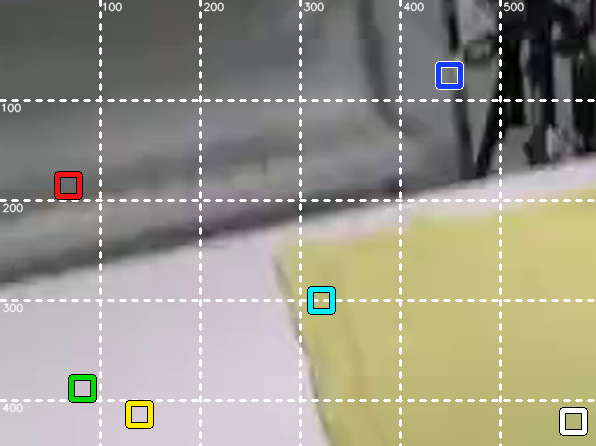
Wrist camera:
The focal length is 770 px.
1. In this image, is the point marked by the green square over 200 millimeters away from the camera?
Yep.
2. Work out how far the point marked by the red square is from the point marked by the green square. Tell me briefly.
Approximately 949 millimeters.
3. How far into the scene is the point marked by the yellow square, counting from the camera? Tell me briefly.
407 millimeters from the camera.
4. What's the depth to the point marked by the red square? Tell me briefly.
Looks like 1347 millimeters.
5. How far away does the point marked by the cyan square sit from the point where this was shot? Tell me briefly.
510 millimeters, roughly.
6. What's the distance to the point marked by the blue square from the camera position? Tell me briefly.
Looks like 1030 millimeters.
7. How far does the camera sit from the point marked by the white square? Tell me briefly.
Close to 327 millimeters.
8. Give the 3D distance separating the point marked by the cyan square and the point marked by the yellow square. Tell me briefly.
Somewhere around 152 millimeters.
